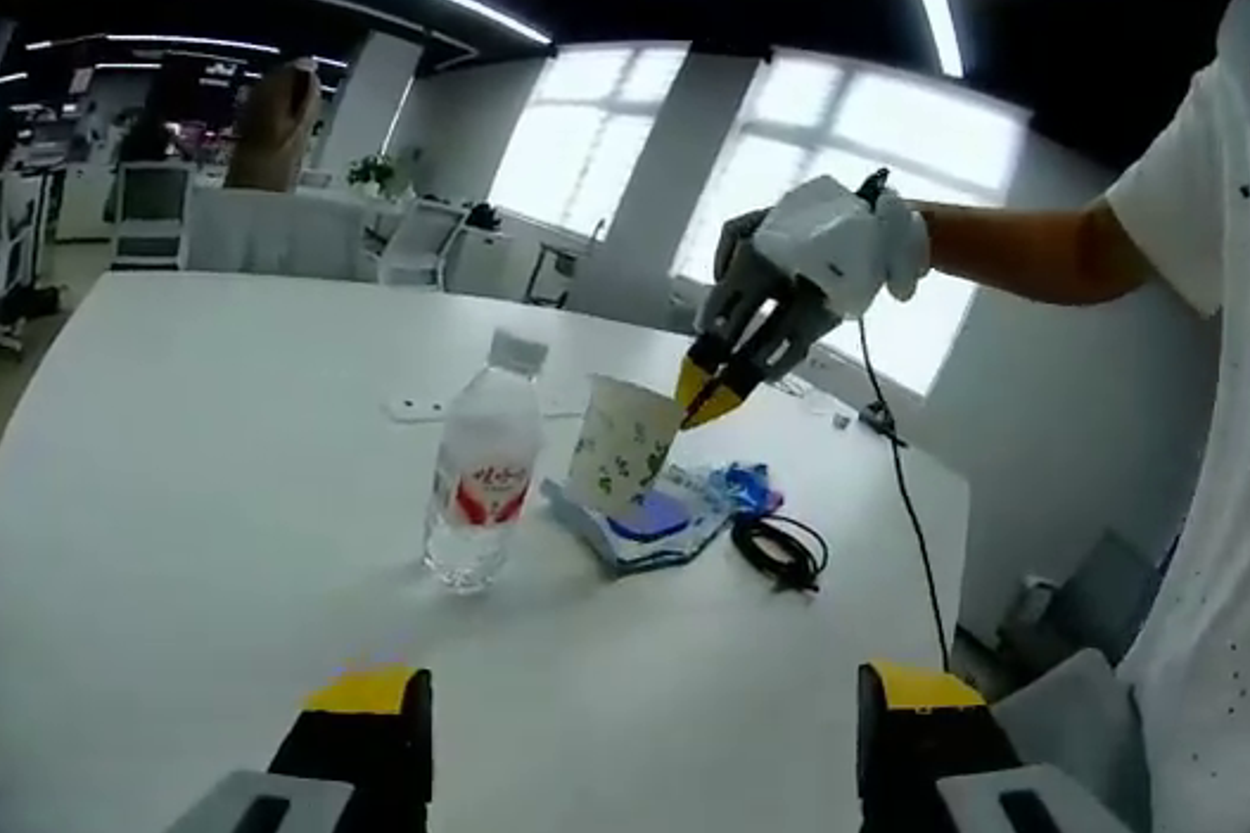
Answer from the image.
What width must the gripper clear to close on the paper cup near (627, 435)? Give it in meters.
Approx. 0.055 m
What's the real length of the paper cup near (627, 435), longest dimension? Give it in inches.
Approx. 3.2 in
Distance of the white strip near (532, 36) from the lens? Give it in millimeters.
Approx. 3366 mm
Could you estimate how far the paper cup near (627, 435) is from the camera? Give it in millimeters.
Approx. 302 mm
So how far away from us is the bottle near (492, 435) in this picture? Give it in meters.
Approx. 0.268 m
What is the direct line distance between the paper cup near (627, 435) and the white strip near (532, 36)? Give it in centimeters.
Approx. 504.8 cm
